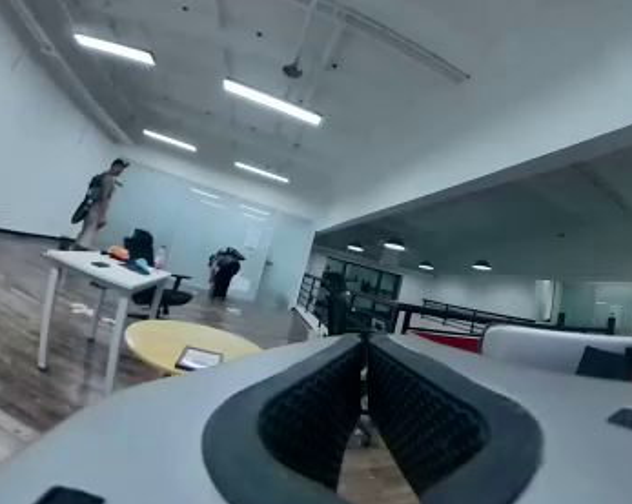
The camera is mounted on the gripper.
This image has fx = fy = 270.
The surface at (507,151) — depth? Around 1.62 m.
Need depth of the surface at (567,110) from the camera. Around 1.12 m.
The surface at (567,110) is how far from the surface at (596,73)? Around 0.30 m.
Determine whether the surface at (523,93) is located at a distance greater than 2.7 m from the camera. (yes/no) No.
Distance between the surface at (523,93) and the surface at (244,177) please Around 6.34 m.
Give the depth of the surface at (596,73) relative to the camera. Around 0.89 m.
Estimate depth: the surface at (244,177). Around 6.79 m.
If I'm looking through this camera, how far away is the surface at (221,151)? Around 6.63 m.
